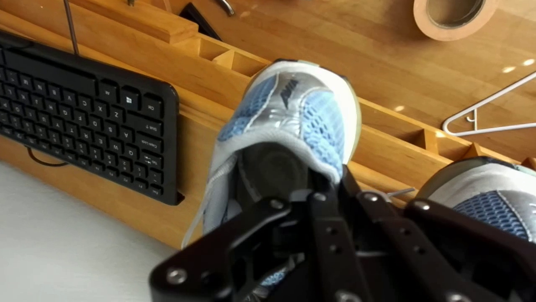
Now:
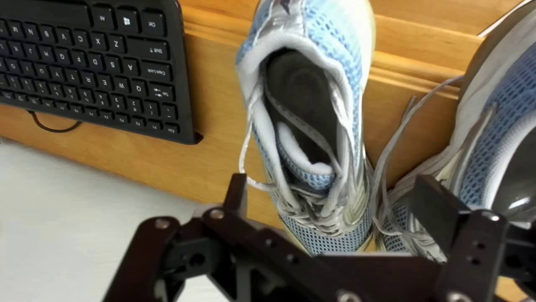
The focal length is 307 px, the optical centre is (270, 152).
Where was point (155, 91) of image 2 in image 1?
[146, 158]
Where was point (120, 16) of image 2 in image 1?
[123, 94]
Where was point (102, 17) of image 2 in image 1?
[107, 92]
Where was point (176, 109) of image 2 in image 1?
[163, 176]
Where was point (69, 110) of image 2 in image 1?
[63, 155]
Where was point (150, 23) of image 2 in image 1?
[149, 106]
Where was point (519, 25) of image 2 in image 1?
[453, 180]
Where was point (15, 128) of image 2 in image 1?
[8, 153]
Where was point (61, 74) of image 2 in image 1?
[61, 126]
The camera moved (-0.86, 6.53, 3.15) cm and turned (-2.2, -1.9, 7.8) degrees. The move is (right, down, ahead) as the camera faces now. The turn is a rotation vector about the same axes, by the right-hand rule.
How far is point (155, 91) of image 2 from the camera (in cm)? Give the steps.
Match in image 1: (146, 158)
Lens distortion: small
Corrected for the turn = (146, 158) rotated by (2.2, 1.9, -7.8) degrees = (159, 162)
Disparity in y = 162 - 91 = 71 px
Pixels from centre = 162 - 152 = 10 px
Depth = (focal length · move down - pixels from centre · move ahead) / disparity = (307 · 6.53 - 10 · 3.15) / 71 = (2004.71 - 31.5) / 71 = 1973.21 / 71 = 27.8 cm
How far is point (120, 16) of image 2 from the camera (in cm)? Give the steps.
Match in image 1: (123, 94)
Lens distortion: small
Corrected for the turn = (123, 94) rotated by (2.2, 1.9, -7.8) degrees = (127, 102)
Disparity in y = 102 - 16 = 86 px
Pixels from centre = 102 - 152 = -50 px
Depth = (focal length · move down - pixels from centre · move ahead) / disparity = (307 · 6.53 - (-50) · 3.15) / 86 = (2004.71 - (-157.5)) / 86 = 2162.21 / 86 = 25.1 cm
